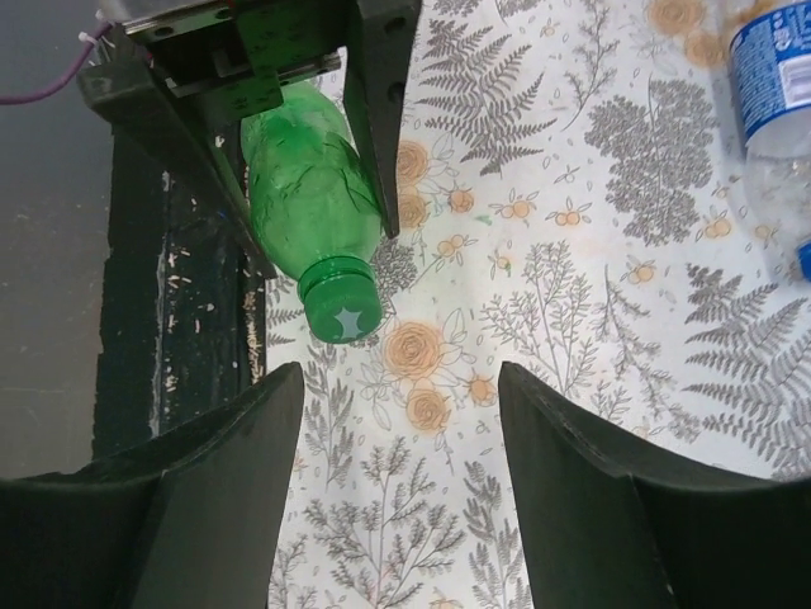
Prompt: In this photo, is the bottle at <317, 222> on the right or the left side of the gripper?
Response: left

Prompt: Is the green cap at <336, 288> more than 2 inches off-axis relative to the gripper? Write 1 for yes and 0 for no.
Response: 0

